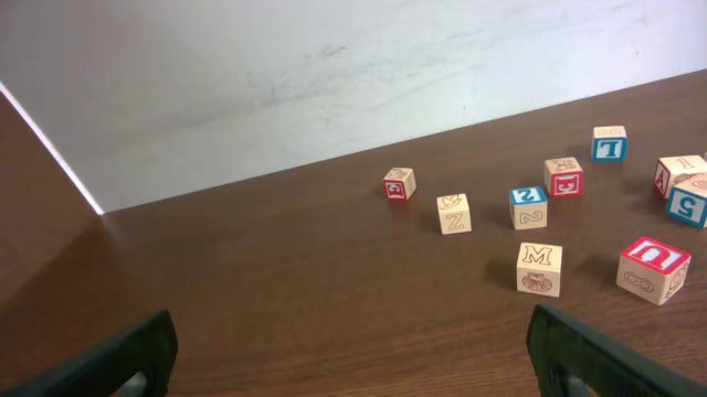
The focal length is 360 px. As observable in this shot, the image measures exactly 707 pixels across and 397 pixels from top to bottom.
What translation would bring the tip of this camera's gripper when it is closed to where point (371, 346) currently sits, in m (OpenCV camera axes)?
(0.015, 0.085, 0.192)

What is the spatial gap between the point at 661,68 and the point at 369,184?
49.6 cm

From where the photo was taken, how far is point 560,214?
36.2 cm

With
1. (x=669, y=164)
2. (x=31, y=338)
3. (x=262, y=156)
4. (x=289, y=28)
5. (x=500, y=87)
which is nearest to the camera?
(x=669, y=164)

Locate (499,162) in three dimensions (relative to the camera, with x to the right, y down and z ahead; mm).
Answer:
(194, -49, 475)

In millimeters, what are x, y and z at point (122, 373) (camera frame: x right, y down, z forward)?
(-48, 36, 74)

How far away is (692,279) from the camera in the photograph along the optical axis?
0.266 metres

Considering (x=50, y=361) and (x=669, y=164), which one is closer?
(x=669, y=164)

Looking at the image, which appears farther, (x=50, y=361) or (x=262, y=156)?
(x=262, y=156)

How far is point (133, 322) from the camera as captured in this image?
0.388 metres

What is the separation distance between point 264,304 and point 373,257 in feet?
0.397

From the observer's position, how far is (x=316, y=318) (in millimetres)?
329

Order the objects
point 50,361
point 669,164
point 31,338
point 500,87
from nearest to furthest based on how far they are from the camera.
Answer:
point 669,164, point 50,361, point 31,338, point 500,87

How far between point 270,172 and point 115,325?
33.6cm

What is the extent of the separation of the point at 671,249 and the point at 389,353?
219 millimetres

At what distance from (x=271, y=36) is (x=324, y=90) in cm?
11.0

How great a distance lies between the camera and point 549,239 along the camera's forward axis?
1.104 feet

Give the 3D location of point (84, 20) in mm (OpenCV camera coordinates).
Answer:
(-395, -263, 520)

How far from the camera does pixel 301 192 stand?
55.1 cm

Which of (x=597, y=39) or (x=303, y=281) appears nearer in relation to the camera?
(x=303, y=281)

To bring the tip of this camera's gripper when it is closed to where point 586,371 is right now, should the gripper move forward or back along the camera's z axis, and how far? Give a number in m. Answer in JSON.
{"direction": "back", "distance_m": 0.023}

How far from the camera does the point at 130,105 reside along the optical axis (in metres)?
0.583

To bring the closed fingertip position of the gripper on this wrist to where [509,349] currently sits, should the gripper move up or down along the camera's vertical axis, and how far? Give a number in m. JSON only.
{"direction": "down", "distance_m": 0.074}

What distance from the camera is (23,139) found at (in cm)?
58.6

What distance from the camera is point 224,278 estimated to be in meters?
0.416

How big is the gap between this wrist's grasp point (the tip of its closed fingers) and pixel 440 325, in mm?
216

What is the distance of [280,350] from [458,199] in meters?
0.228
